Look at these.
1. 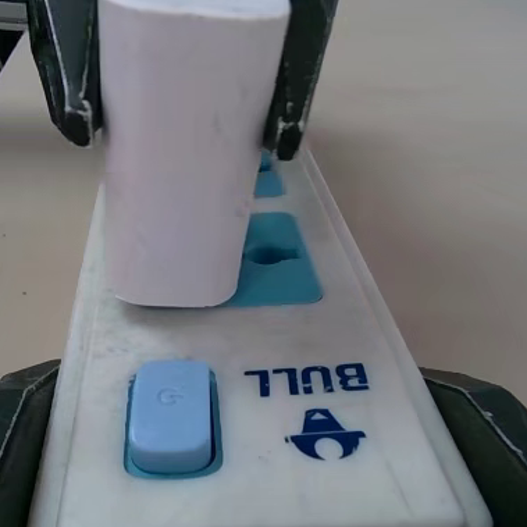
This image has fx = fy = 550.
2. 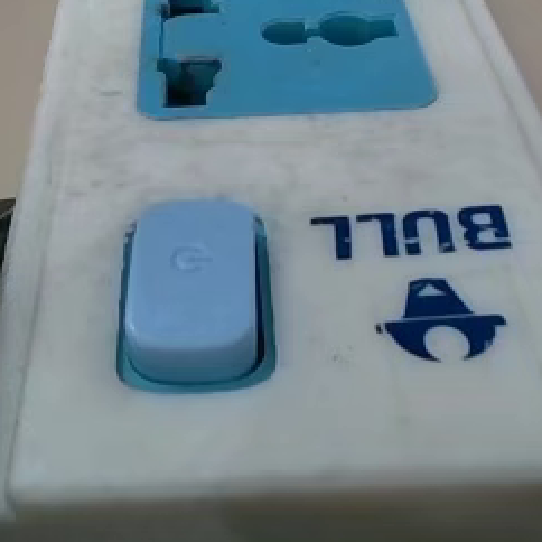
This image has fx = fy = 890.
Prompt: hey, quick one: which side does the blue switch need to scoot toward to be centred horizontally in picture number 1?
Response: right

